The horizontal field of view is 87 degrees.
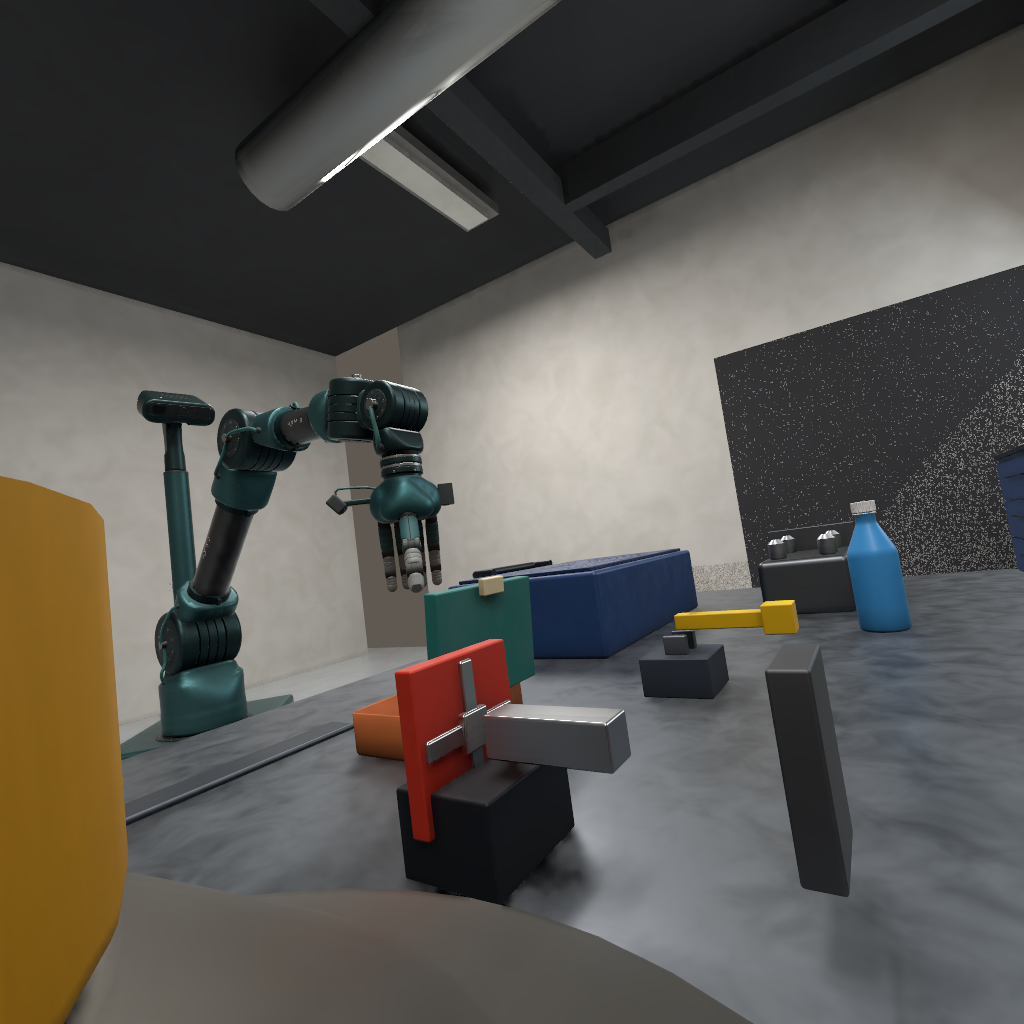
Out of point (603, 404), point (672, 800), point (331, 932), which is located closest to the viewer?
point (331, 932)

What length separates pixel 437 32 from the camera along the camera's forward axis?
2.60m

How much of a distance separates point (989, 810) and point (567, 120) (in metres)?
4.86

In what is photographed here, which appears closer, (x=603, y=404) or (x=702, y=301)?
(x=702, y=301)

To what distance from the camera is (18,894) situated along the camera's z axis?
0.140ft

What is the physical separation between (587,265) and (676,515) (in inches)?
107.97

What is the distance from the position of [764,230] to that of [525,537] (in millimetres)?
3656

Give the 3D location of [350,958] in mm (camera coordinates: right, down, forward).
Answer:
(-27, 74, 90)

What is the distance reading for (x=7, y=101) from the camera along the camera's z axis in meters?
3.33

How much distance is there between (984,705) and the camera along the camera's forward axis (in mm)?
533

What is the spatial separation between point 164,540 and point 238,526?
17.909ft

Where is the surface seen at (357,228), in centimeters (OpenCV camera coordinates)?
(-142.8, -262.1, 499.9)

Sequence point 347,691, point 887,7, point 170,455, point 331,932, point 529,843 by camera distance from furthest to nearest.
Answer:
1. point 887,7
2. point 170,455
3. point 347,691
4. point 529,843
5. point 331,932

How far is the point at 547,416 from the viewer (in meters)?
5.87

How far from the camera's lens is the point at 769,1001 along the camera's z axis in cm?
23.7

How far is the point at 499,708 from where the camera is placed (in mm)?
387

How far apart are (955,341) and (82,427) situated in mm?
7419

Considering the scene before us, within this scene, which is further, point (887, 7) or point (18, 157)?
point (18, 157)

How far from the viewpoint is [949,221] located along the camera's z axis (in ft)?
13.07

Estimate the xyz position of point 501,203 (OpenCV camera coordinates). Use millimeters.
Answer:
(-96, -2807, 4919)

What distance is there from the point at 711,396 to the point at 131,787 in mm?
5042

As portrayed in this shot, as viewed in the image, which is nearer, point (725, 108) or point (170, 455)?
point (170, 455)

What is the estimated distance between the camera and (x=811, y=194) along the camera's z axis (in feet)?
14.68
